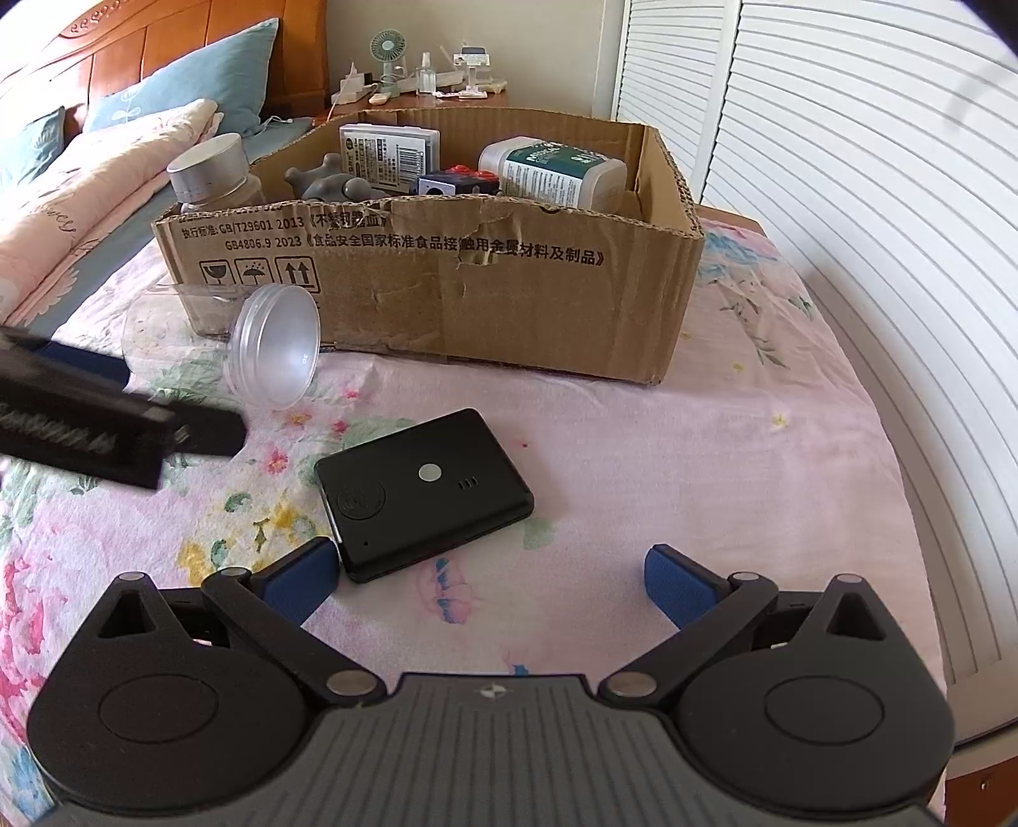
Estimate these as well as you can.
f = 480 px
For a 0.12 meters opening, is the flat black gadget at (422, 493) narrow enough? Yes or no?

yes

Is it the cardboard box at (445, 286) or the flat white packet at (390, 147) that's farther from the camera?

the flat white packet

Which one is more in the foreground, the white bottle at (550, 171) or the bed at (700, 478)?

the bed

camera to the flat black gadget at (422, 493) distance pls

16.0 centimeters

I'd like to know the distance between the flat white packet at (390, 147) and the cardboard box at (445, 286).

18.8 centimeters

